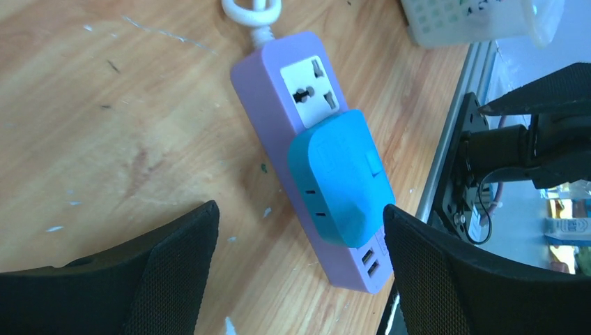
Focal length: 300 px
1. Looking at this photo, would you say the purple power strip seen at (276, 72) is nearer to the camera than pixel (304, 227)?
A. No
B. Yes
B
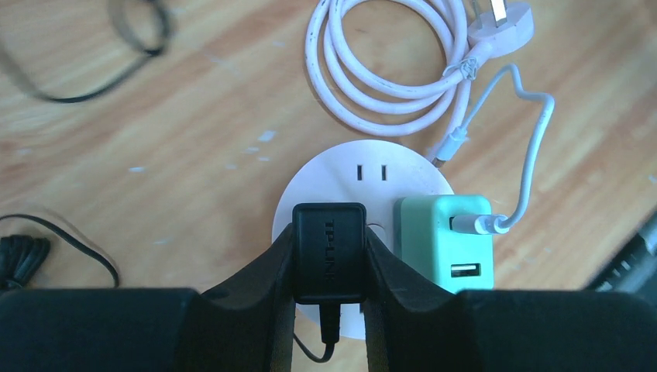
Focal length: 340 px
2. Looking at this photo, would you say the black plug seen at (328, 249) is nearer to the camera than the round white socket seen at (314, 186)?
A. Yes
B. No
A
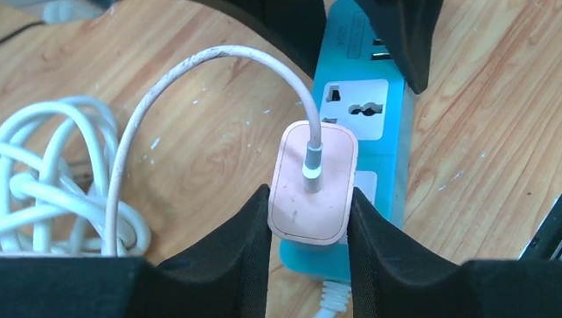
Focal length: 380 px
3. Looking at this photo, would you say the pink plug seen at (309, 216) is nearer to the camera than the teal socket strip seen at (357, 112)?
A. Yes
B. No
A
